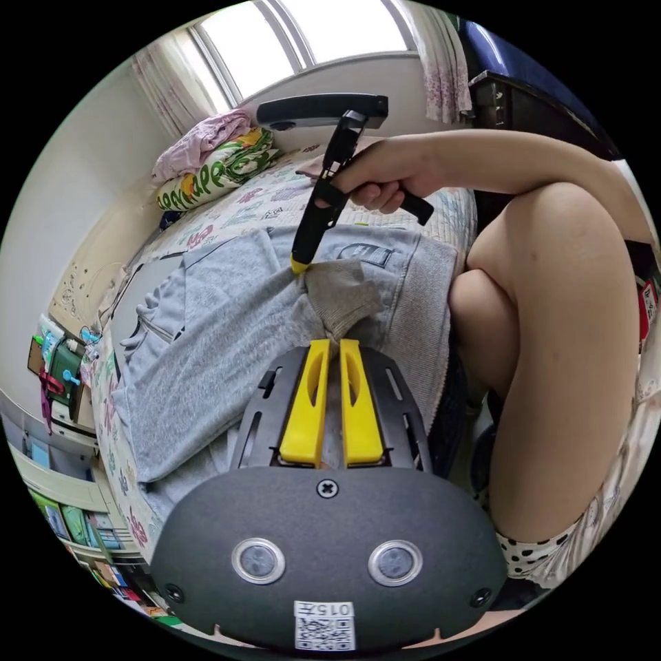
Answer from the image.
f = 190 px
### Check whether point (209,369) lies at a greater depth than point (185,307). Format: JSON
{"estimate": false}

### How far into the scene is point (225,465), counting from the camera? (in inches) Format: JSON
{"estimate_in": 7.3}

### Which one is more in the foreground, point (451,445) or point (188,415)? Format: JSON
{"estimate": "point (451,445)"}

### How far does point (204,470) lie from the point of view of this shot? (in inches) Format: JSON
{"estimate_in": 7.7}

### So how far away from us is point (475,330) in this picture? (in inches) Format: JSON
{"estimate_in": 8.9}

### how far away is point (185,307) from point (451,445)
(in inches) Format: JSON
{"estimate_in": 21.3}

